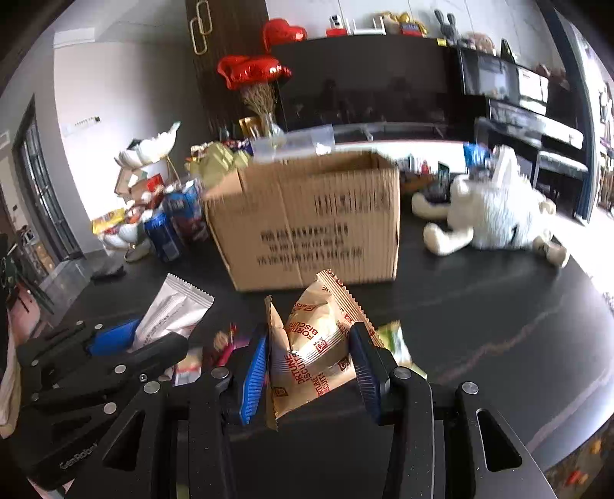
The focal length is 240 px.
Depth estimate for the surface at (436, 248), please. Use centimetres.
~33.1 centimeters.

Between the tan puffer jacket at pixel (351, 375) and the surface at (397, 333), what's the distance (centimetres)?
No tan puffer jacket in this image.

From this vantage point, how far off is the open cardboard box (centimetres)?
~25.8 centimeters.

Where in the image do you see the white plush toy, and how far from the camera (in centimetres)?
(495, 214), 28.8 centimeters

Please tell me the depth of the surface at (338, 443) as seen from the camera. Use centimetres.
~16.8 centimeters.

